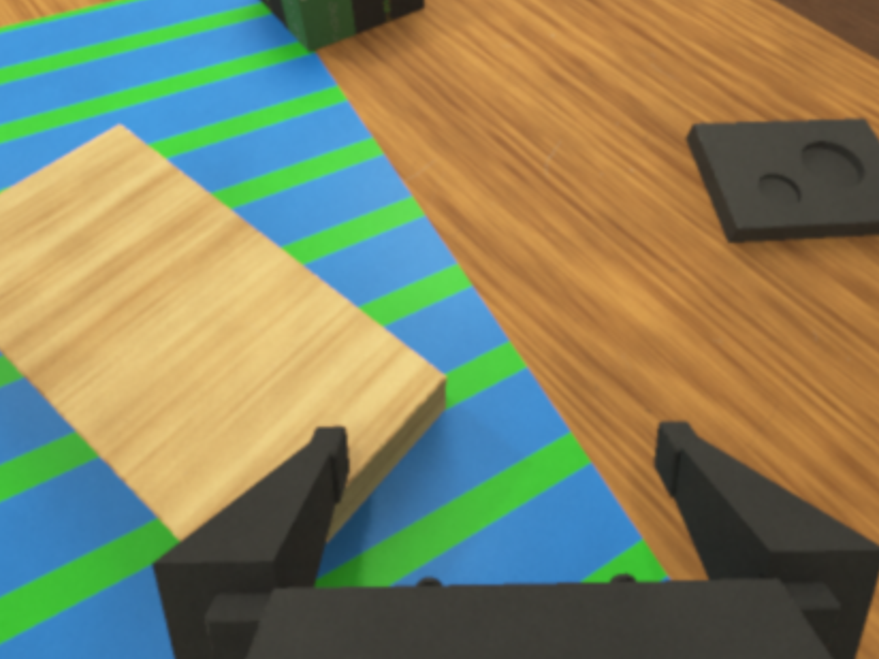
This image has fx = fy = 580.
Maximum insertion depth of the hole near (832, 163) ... 5 millimeters
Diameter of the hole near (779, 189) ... 21 millimeters
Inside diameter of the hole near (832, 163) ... 32 millimeters
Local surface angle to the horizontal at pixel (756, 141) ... 0°
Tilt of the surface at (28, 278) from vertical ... 90°
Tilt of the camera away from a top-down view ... 28°
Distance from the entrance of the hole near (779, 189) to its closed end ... 3 millimeters
